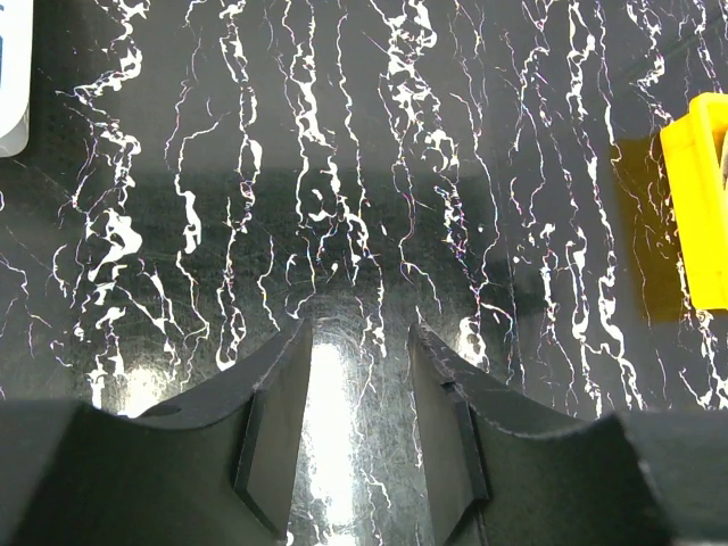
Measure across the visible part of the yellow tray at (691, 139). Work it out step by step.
True size ~ 23.1 cm
Edges: (693, 99), (693, 305)
Apparent size = 305 - 99 = 206 px
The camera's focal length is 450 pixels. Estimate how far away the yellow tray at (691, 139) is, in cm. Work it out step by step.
Distance = focal length * true size / apparent size = 450 * 23.1 / 206 = 50.5 cm
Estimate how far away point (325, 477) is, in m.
0.367
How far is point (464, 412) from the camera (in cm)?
7.6
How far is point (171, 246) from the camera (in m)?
0.359
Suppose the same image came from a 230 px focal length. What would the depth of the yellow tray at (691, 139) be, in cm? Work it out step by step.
Distance = focal length * true size / apparent size = 230 * 23.1 / 206 = 25.8 cm
